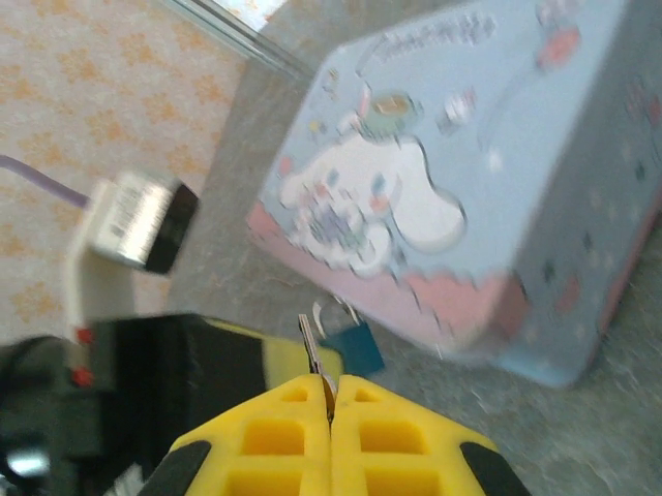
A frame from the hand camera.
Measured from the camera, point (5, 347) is 7 inches away.
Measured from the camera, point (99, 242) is 6 inches away.
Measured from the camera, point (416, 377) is 8 inches away.
